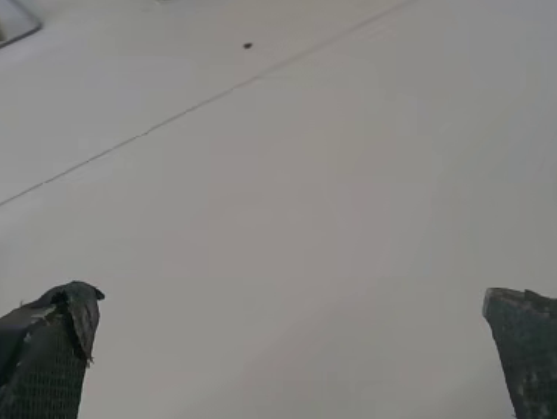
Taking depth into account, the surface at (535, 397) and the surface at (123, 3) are 0.430 metres apart.
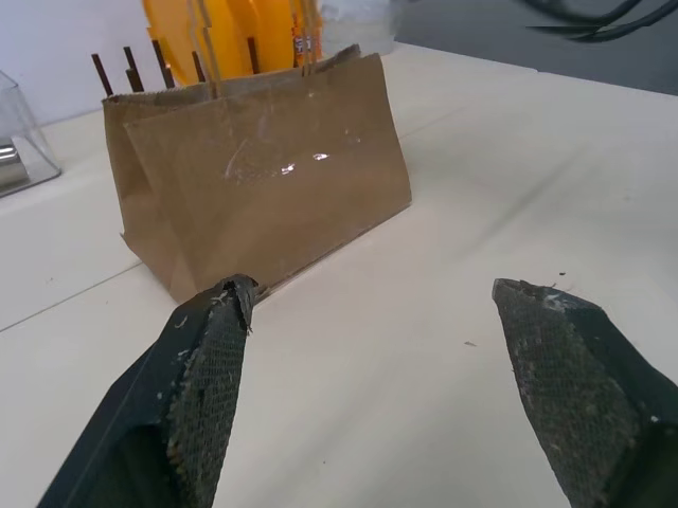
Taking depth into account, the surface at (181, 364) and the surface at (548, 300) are 0.067 metres apart.
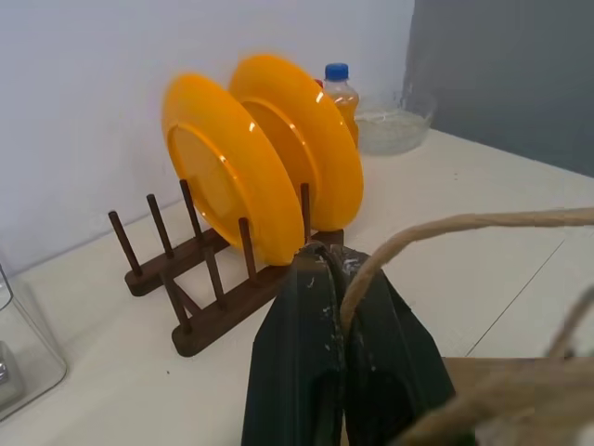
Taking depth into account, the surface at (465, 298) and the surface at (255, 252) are 0.209 metres apart.
